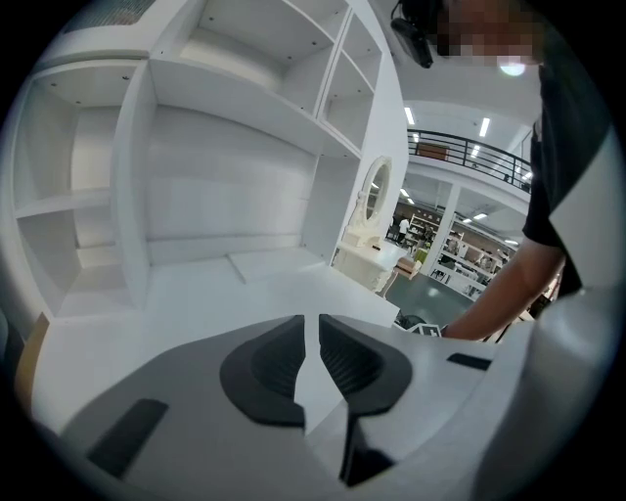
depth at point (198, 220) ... 440 mm
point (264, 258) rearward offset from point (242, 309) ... 267 mm
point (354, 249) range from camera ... 1075 mm
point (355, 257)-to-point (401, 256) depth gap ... 247 mm
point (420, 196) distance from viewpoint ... 4434 mm
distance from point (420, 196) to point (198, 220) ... 6125 mm
